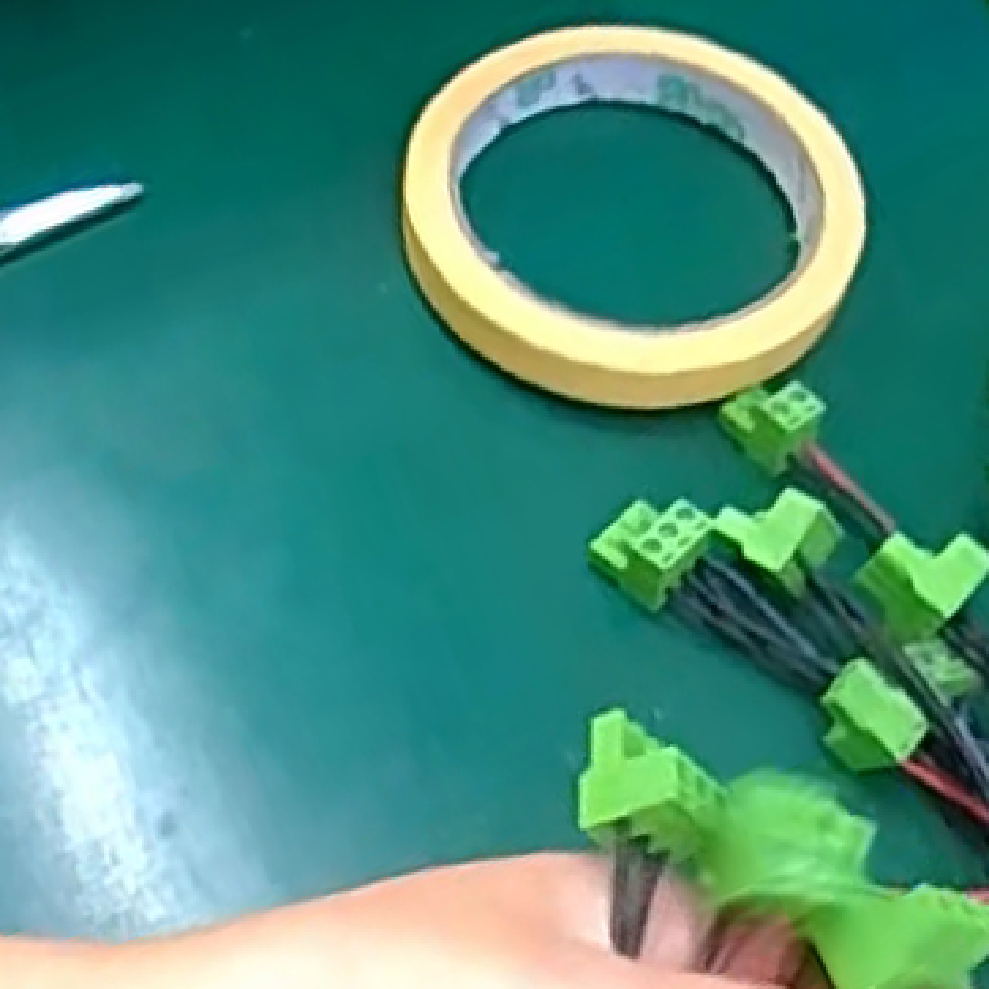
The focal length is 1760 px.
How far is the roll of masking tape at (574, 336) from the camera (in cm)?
37.0
